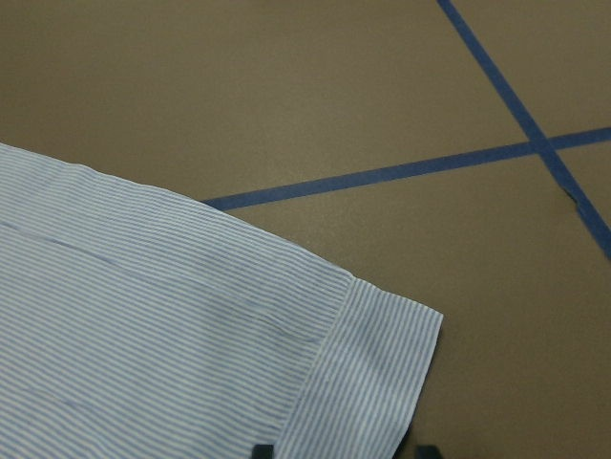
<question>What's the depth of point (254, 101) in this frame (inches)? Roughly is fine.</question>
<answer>12 in</answer>
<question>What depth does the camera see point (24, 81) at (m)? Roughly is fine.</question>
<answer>0.33 m</answer>
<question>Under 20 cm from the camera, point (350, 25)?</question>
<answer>no</answer>
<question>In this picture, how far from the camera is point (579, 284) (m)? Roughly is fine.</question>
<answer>0.20 m</answer>
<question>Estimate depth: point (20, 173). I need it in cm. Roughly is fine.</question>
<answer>27 cm</answer>
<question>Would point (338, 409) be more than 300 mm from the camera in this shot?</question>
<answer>no</answer>
